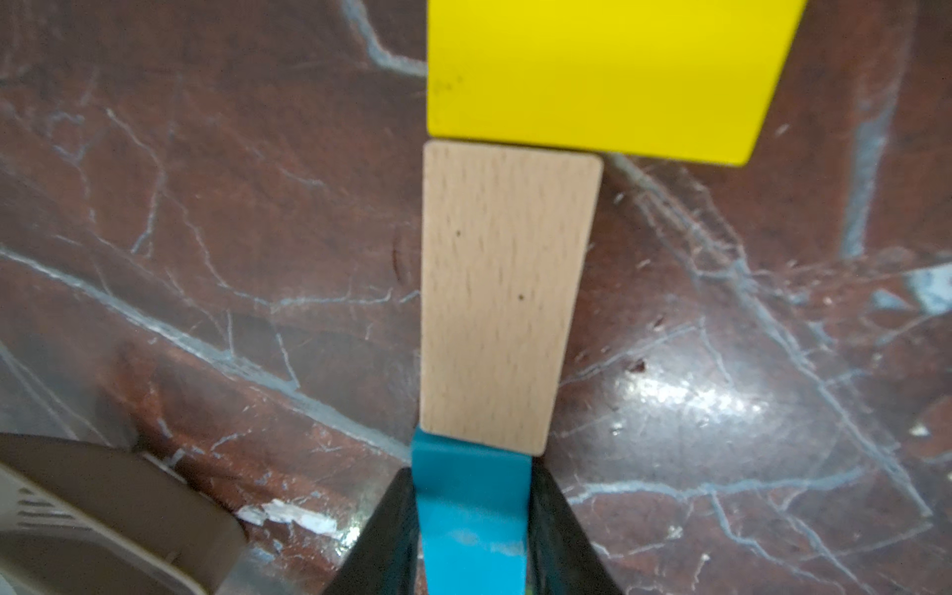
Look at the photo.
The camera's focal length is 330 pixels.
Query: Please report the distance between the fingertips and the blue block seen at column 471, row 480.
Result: The distance separating the blue block seen at column 471, row 480 from the fingertips is 1.7 cm.
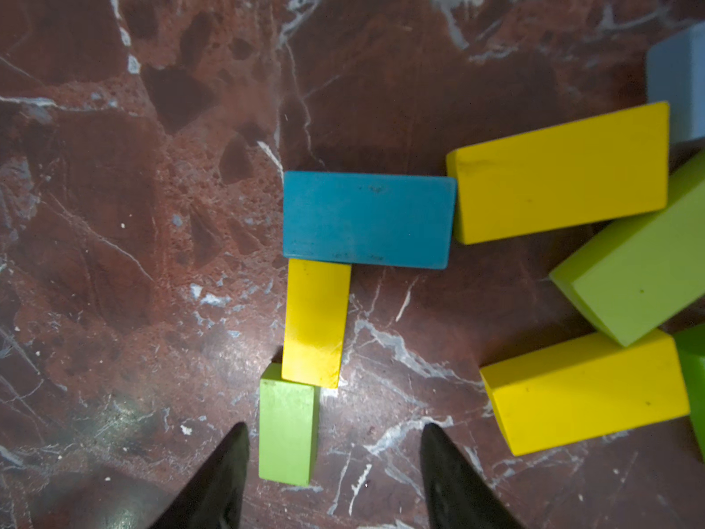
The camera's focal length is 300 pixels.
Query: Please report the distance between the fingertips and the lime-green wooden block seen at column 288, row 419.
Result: The distance separating the lime-green wooden block seen at column 288, row 419 from the fingertips is 4.4 cm.
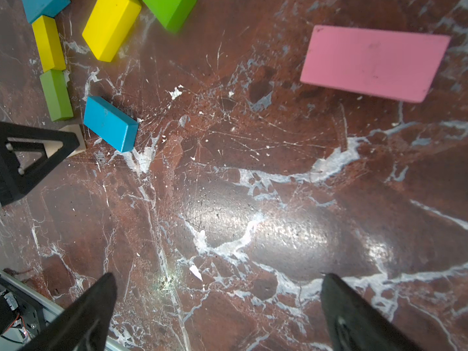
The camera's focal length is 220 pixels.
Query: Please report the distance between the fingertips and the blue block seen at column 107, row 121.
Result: The distance separating the blue block seen at column 107, row 121 from the fingertips is 18.1 cm.
